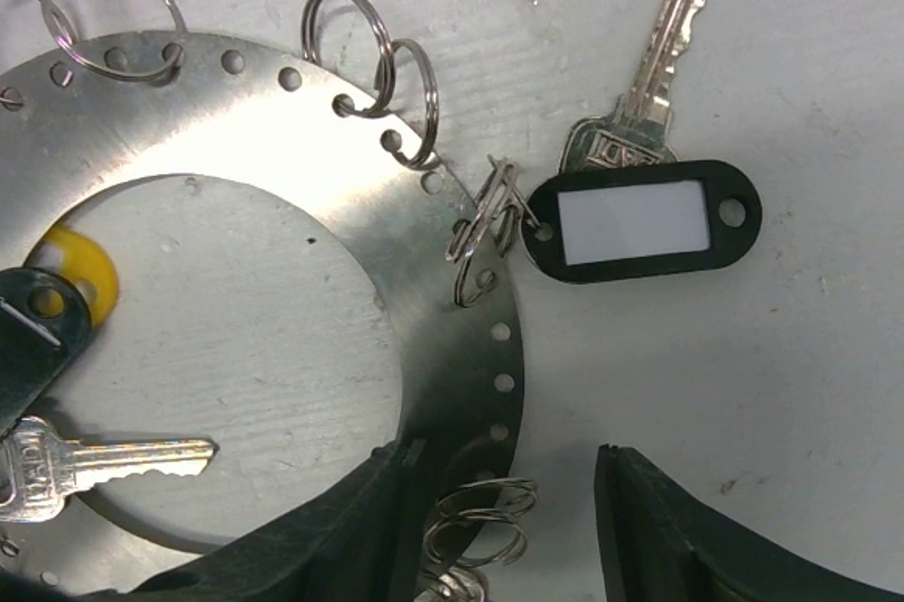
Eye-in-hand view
Query: Picture the camera frozen in place: which way must the silver key near (49, 467) move to reach the horizontal centre of the image?
Result: right
Query: which way do i move the gripper sideways to get away from the black-tagged key near (11, 338)?
Result: right
Query: Ignoring horizontal offset, is the black-tagged key near (11, 338) down or up from the silver key near (49, 467) in the frame?
Result: up
